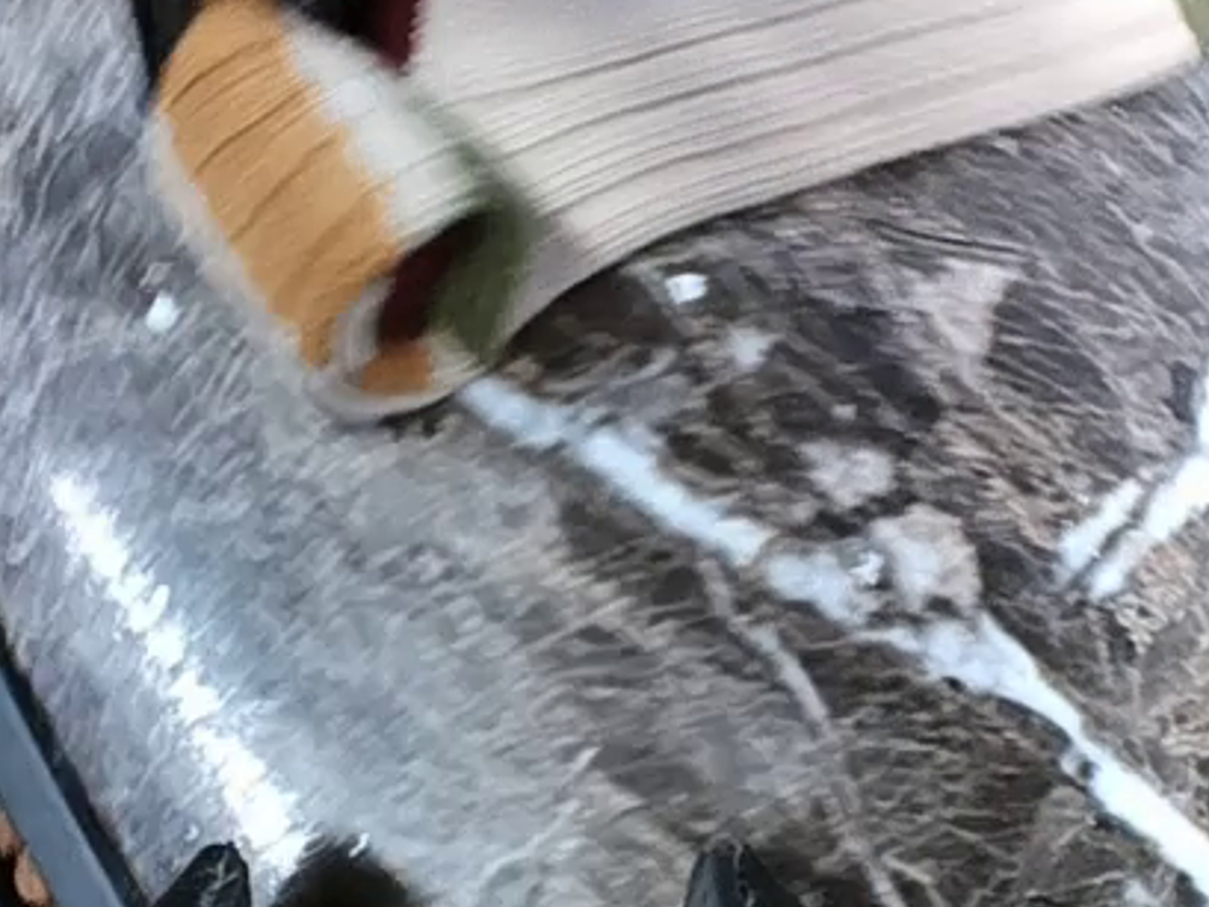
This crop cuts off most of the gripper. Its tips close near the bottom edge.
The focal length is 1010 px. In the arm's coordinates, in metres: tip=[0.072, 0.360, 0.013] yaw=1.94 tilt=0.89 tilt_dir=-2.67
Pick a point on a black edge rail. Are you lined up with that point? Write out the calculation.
Black edge rail: at (99, 899)
Going straight down, the gripper lands at: (488, 894)
Error right in the picture ≈ -0.047 m
Error up in the picture ≈ -0.004 m
Picture right, in the arm's axes = (cos(yaw), sin(yaw)) = (cos(1.94), sin(1.94)) = (-0.361, 0.933)
Picture up, in the arm's axes = (-sin(yaw), cos(yaw)) = (-0.933, -0.361)
Move = error right · picture right + error up · picture up = -0.047 · (-0.361, 0.933) + (-0.004) · (-0.933, -0.361) = (0.021, -0.042) m
Target = tip + move = (0.072, 0.360) + (0.021, -0.042) = (0.093, 0.318) m
Distance to move = √(0.021² + (-0.042)²) = 0.047 m
Lined up (within 0.02 m)? 0.047 ≥ 0.02, so no
